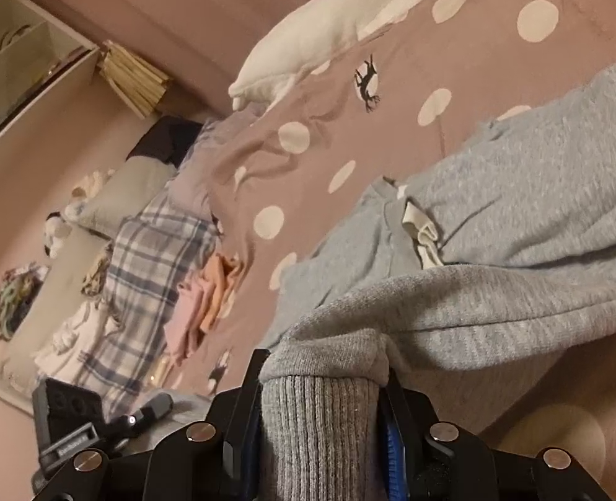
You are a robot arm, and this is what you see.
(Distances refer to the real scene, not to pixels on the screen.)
Q: Let me check the distance from point (x=163, y=412) to point (x=569, y=11). Roughly is fine.
A: 612 mm
Q: Compare point (x=163, y=412) with point (x=343, y=481): which one is closer to the camera?
A: point (x=343, y=481)
Q: Need to know how much deeper point (x=185, y=322) is than point (x=346, y=426). Roughly is fine.
A: 657 mm
Q: Say the depth of point (x=311, y=477). Roughly is fine.
A: 76 mm
Q: So how far is point (x=78, y=390) from point (x=185, y=322)? Roughly is fine.
A: 403 mm
